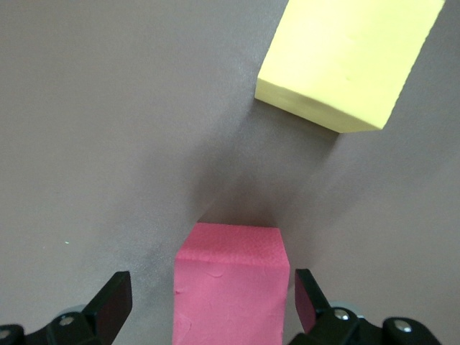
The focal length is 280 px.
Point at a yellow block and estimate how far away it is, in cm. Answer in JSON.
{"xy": [353, 57], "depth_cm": 12.1}
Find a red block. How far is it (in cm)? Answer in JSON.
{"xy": [231, 284], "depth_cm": 14.3}
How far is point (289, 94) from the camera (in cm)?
13.5
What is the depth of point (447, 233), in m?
0.187
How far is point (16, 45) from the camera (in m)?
0.192
